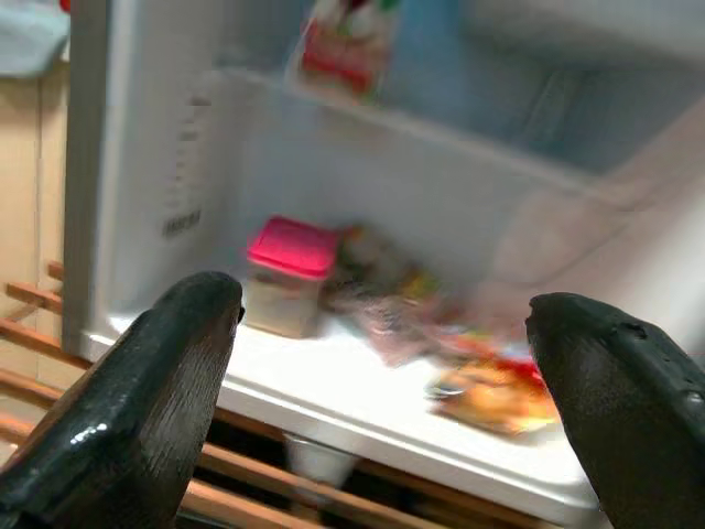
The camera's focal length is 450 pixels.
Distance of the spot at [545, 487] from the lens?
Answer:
29.5 cm
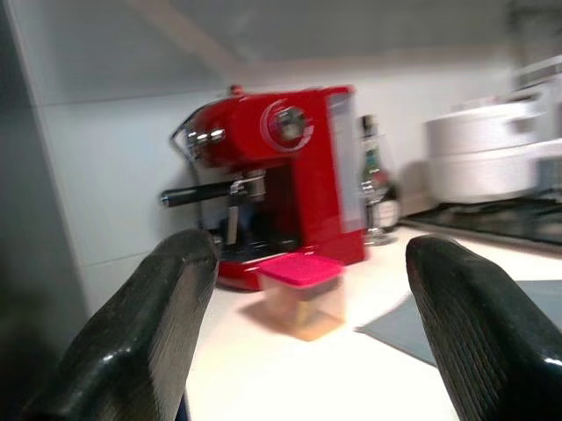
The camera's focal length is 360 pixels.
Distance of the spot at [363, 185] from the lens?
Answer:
64.6 cm
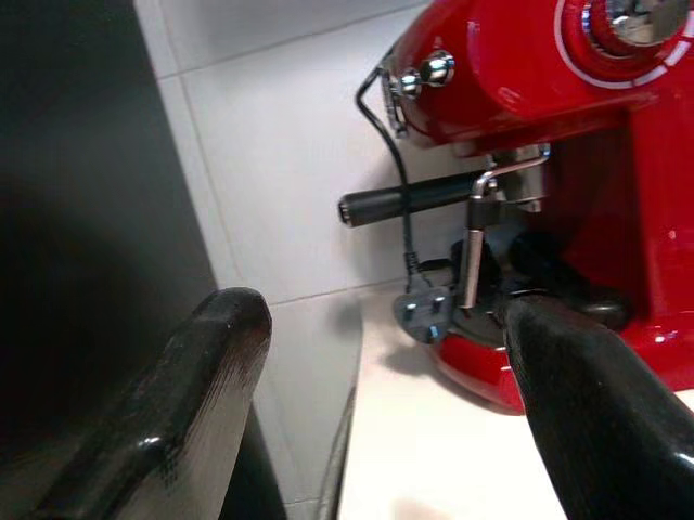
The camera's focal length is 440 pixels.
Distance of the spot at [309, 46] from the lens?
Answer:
46.8 cm
